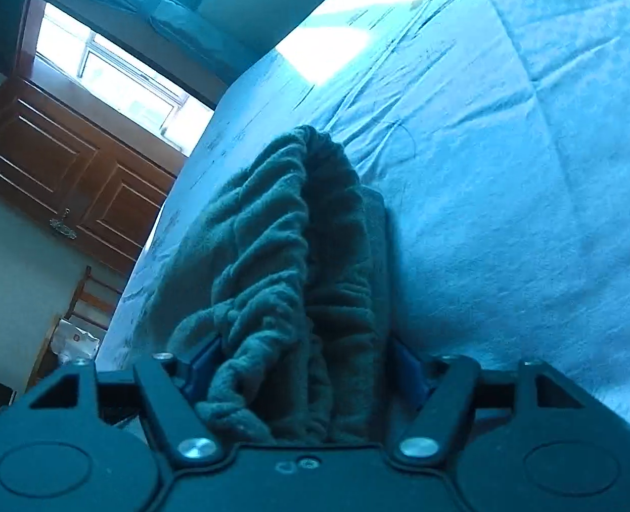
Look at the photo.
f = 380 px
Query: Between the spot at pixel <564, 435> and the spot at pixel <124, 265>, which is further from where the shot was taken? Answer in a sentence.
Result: In terms of distance to the camera, between the spot at pixel <124, 265> and the spot at pixel <564, 435> the larger belongs to the spot at pixel <124, 265>.
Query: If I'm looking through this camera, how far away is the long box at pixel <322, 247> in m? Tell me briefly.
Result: No long box in view, so I can't say.
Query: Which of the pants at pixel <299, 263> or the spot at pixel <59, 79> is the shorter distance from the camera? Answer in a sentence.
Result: In the depth comparison of the pants at pixel <299, 263> and the spot at pixel <59, 79>, the closer one is the pants at pixel <299, 263>.
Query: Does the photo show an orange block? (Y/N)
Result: N
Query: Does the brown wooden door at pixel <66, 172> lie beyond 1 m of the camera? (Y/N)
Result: Y
